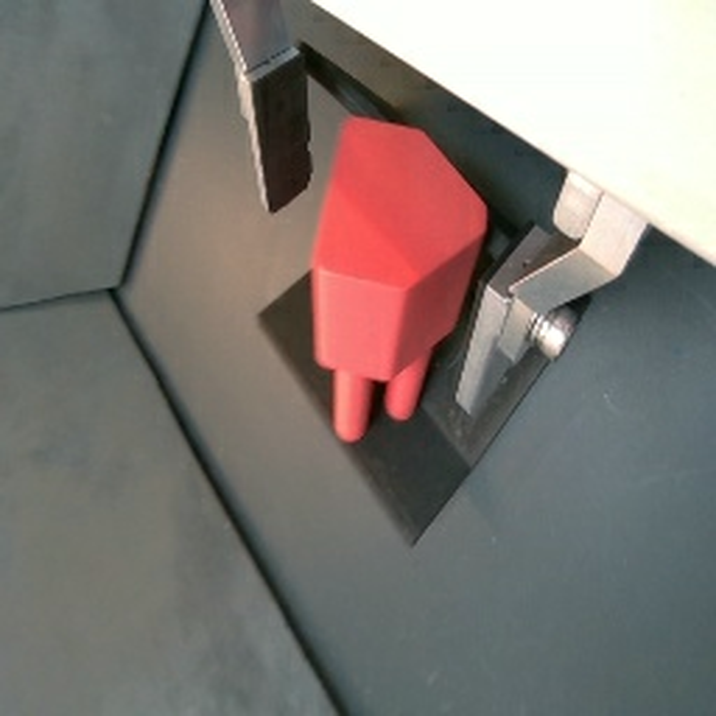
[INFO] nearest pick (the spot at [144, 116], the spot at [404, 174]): the spot at [404, 174]
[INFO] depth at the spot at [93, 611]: 0.286 m
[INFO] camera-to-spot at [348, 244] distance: 0.126 m
